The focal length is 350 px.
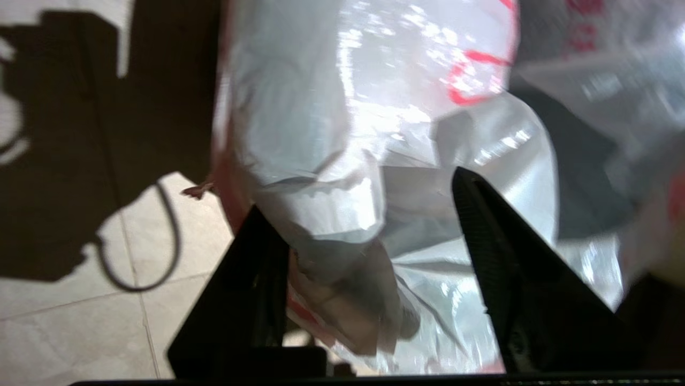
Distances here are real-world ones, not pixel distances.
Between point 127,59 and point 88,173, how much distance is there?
0.361 feet

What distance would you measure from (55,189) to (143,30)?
0.535 ft

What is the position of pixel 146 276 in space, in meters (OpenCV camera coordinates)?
(-0.211, 0.084, 0.371)

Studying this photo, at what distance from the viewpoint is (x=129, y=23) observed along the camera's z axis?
0.297 meters

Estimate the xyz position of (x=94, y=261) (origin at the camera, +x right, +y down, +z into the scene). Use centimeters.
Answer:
(-24.8, 6.3, 34.4)

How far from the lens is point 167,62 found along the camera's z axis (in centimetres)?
31.9

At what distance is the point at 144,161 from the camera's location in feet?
1.102

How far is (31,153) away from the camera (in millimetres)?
295

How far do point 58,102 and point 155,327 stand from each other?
251 millimetres

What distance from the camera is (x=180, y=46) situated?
1.048ft

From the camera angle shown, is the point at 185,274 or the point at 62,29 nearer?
the point at 62,29

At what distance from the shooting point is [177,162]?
0.350 metres

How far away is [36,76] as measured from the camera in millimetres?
281

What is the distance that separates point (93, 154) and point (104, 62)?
8.2cm

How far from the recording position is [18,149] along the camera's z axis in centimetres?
29.1

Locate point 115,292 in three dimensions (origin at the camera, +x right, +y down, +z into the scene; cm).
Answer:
(-23.9, 9.8, 36.2)

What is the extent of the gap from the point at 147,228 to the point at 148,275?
55 millimetres

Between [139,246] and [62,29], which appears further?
[139,246]

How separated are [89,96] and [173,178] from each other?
3.90 inches

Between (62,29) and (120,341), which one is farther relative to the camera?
(120,341)

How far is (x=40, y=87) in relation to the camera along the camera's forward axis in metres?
0.284
